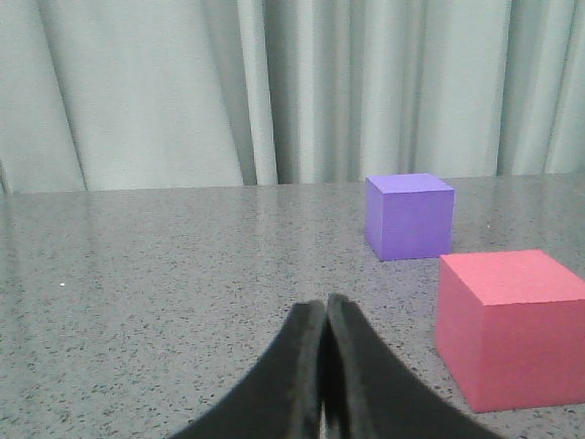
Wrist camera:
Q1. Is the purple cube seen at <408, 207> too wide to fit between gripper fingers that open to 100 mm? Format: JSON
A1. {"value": false}

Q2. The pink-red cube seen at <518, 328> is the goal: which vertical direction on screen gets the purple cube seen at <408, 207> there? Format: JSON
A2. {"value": "down"}

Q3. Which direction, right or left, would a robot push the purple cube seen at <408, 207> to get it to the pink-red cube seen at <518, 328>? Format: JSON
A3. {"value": "right"}

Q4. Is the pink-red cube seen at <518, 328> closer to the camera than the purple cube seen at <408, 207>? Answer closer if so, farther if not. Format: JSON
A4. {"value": "closer"}

